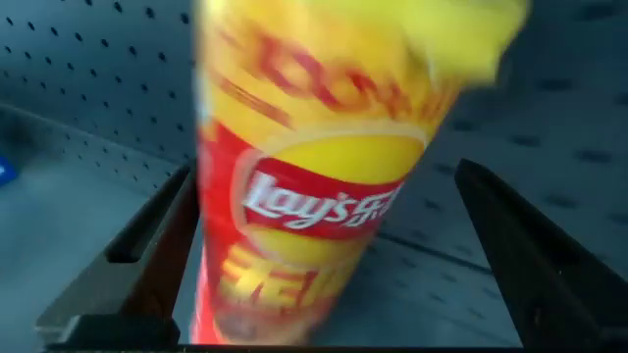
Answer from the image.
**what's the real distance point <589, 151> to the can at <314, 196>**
It comes to 4.6 in.

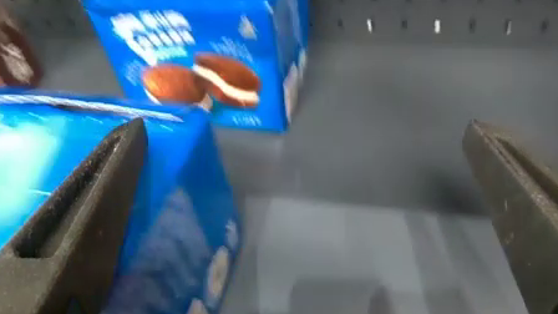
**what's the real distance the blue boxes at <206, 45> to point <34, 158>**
It comes to 4.7 in.

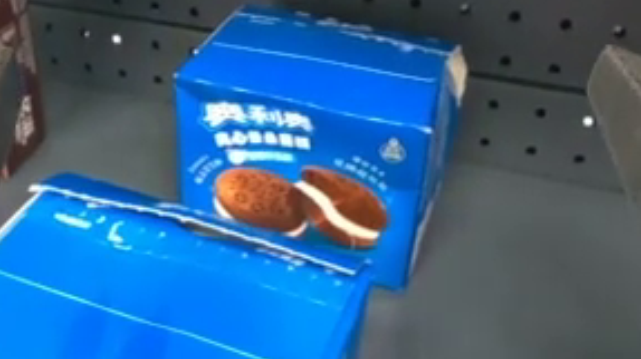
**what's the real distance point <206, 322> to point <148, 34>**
It comes to 10.8 in.

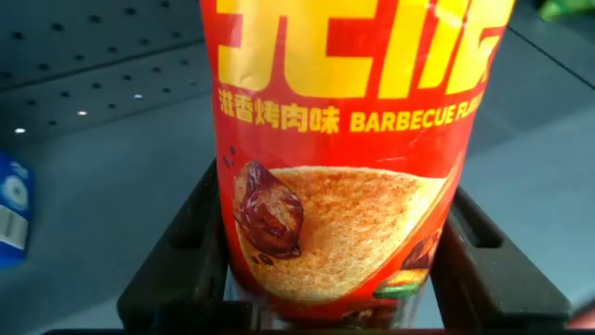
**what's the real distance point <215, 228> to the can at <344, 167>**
It comes to 1.9 in.

